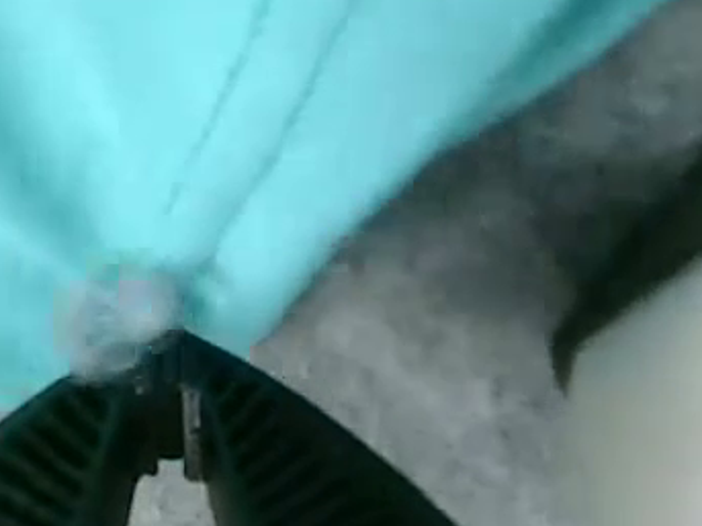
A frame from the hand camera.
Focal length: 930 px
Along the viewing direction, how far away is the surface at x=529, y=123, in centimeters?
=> 12.1
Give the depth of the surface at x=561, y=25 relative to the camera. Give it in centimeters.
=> 11.4
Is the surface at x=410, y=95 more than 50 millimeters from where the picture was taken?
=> yes
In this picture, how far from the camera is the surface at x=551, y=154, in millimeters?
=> 123
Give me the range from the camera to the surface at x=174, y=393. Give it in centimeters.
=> 12.3
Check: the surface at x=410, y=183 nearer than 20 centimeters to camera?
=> yes
